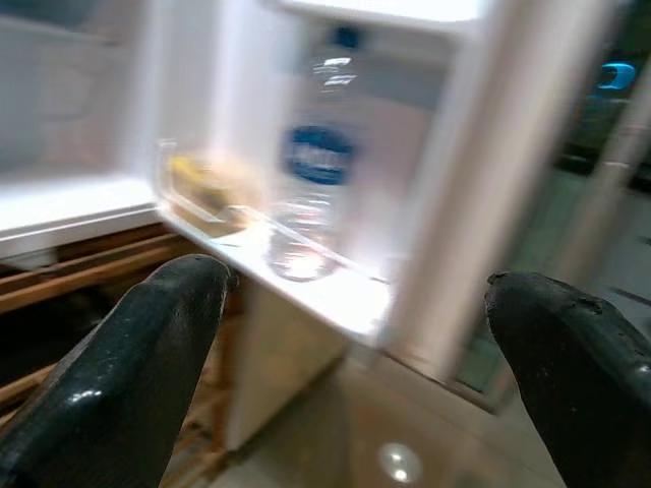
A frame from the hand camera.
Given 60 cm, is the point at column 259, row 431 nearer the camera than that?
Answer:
No
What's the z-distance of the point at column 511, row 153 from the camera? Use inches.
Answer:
10.4 in
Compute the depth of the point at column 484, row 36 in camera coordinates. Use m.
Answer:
0.243 m
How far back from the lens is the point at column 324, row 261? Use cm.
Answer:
37.0 cm
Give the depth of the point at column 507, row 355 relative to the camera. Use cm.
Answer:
9.3 cm
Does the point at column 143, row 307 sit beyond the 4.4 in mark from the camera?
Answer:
No
